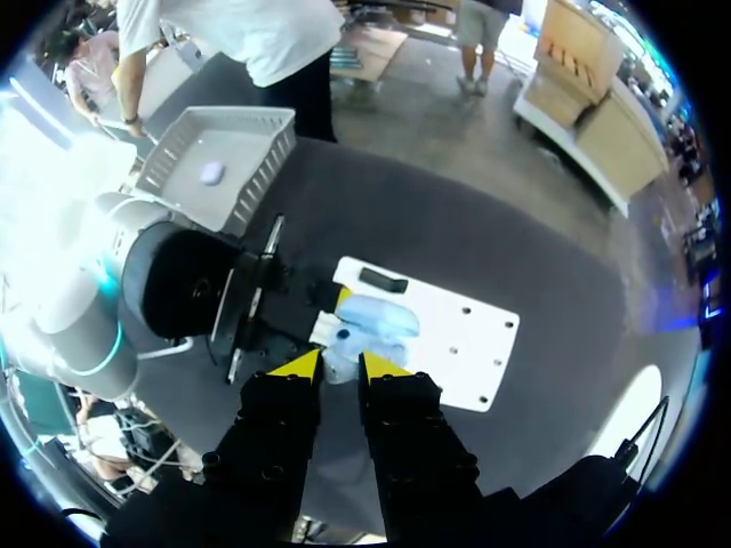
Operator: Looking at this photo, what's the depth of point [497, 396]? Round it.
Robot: 11 inches
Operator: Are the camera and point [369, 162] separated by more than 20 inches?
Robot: no
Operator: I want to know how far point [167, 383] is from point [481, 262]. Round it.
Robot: 24 inches
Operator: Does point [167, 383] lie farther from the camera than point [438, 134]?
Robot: no
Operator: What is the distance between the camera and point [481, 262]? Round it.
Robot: 13 inches
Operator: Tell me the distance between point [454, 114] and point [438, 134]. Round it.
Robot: 10 inches
